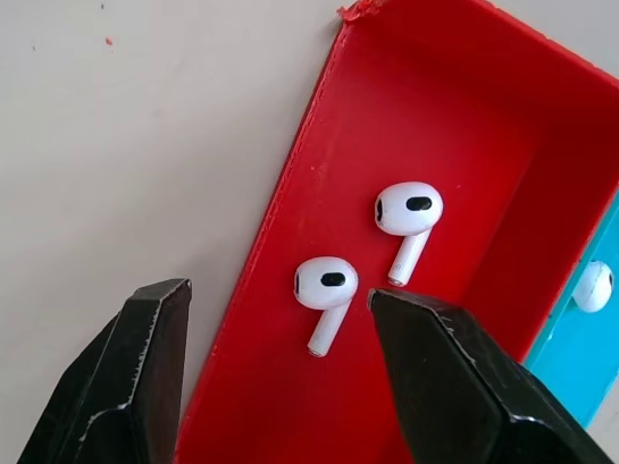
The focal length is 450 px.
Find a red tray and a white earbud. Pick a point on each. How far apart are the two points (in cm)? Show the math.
Red tray: pixel (444, 94), depth ≈ 12.5 cm
White earbud: pixel (593, 290), depth ≈ 14.2 cm
Gap across the image ≈ 7.9 cm
Depth gap = 14.2 − 12.5 = 1.7 cm
Total distance = √(gap across the image² + depth gap²) = √(7.9² + 1.7²) = 8.1 cm
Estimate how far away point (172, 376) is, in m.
0.09
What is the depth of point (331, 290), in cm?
12.1
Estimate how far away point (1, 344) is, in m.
0.12
